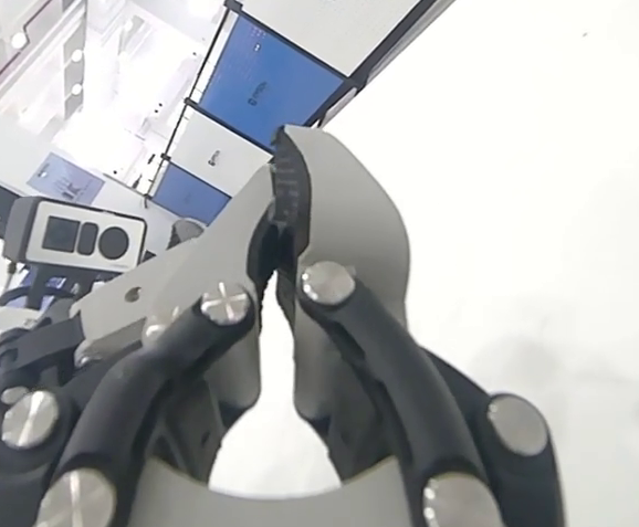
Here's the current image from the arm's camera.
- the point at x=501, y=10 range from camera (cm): 40
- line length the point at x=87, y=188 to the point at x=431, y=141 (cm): 599
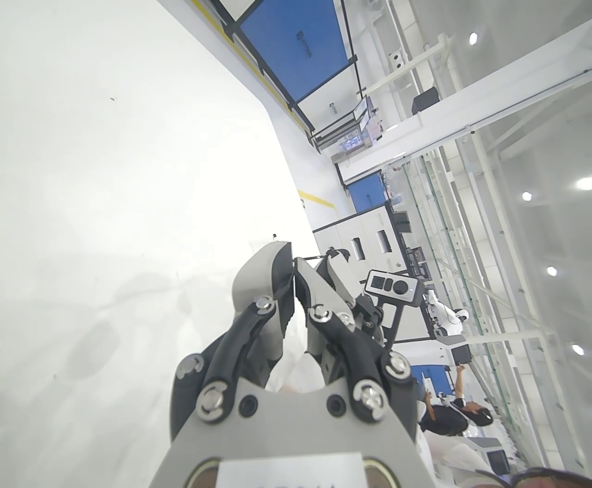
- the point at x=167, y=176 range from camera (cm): 23
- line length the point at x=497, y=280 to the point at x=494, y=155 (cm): 224
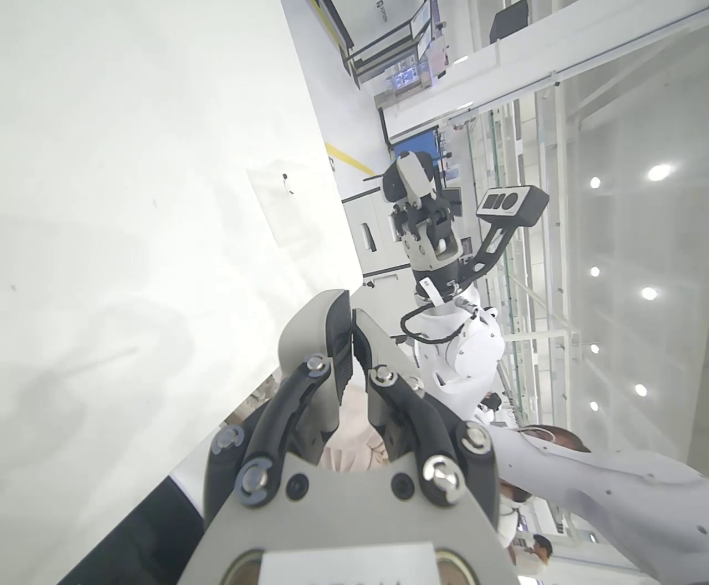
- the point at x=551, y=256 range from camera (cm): 410
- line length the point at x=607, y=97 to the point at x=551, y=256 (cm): 210
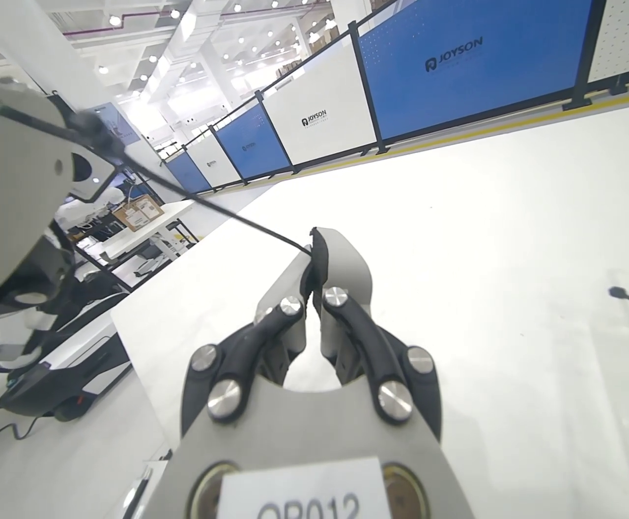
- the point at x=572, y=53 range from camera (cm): 142
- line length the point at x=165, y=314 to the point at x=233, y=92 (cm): 694
